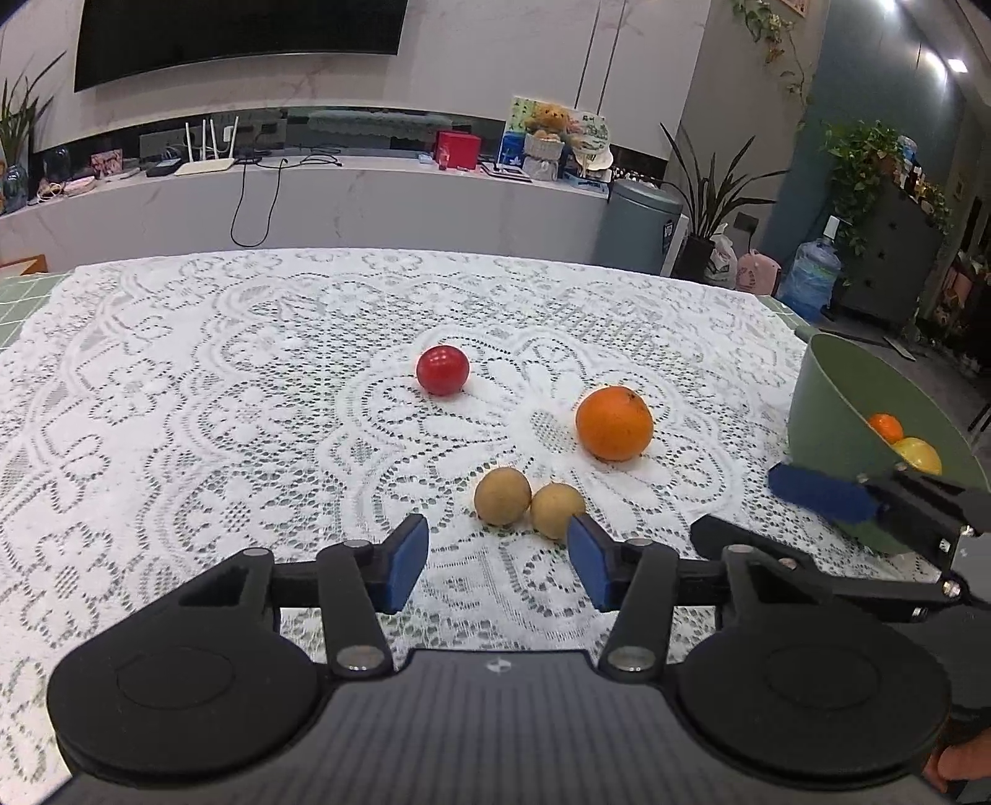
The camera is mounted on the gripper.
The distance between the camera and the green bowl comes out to 0.228 m.
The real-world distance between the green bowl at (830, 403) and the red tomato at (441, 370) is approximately 0.240 m.
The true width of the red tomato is 0.032 m.
